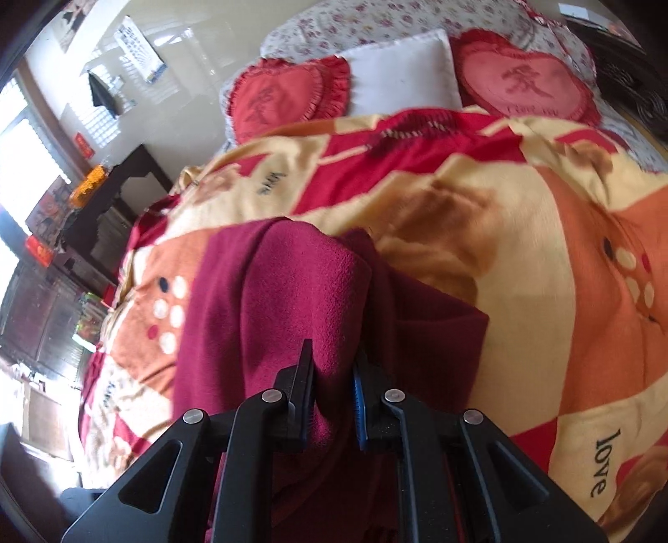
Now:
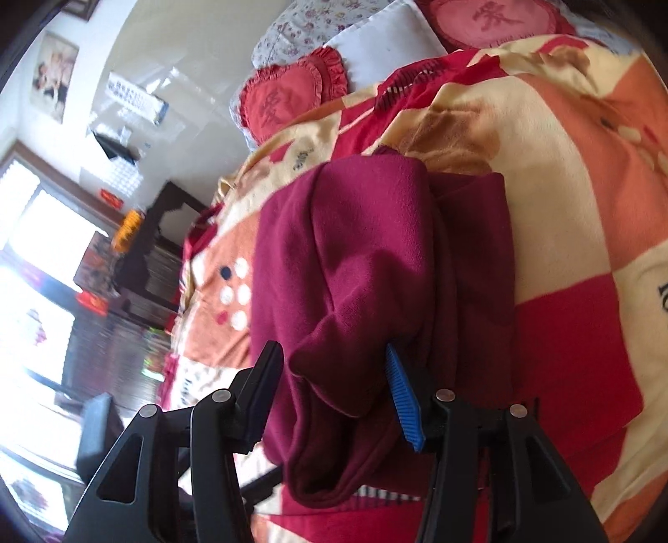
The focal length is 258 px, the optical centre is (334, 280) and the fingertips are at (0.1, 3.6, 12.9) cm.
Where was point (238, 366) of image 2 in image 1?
[161, 392]
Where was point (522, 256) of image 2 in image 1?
[476, 399]
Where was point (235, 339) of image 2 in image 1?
[162, 363]
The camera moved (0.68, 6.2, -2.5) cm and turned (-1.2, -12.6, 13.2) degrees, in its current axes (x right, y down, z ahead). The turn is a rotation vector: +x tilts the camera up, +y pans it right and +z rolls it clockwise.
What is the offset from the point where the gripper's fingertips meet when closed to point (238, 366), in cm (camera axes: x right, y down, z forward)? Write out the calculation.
Match in image 1: (161, 392)
Lens distortion: too large to triangulate
Depth by eye ≈ 32.4 cm
Right of the camera ≈ -13.2 cm
Down from the camera ≈ 11.8 cm
Offset = (right, down, depth) − fingertips = (-13.2, 11.8, 32.4) − (0.1, 3.6, 12.9) = (-13.3, 8.2, 19.5) cm
Between the fingers? no
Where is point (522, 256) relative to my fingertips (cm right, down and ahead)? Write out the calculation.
Match in image 1: (476, 399)
Lens distortion: too large to triangulate
Depth by eye ≈ 13.2 cm
Right of the camera ≈ 12.0 cm
Down from the camera ≈ -1.6 cm
Offset = (right, down, depth) − fingertips = (12.0, -1.6, 13.2) − (0.1, 3.6, 12.9) = (11.9, -5.2, 0.3) cm
Between the fingers? no
